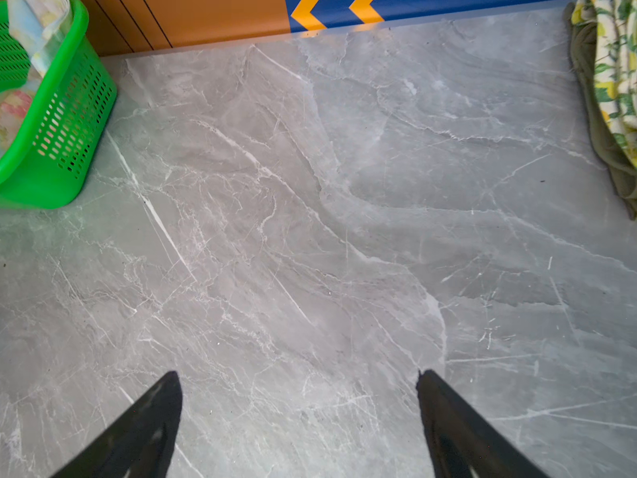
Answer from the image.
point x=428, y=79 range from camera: 12.7 in
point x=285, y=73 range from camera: 13.9 in
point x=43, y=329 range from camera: 10.8 in
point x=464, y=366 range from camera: 9.0 in
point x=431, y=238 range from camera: 10.4 in
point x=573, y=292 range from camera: 9.4 in
